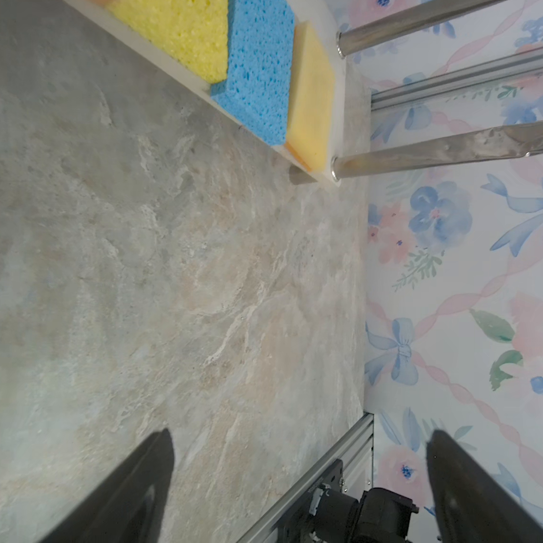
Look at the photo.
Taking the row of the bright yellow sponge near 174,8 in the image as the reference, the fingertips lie below it.
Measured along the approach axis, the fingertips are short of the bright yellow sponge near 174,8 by 17 cm.
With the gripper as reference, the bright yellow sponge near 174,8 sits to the left.
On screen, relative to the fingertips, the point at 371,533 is lower.
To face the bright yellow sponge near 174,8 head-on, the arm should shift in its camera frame up.
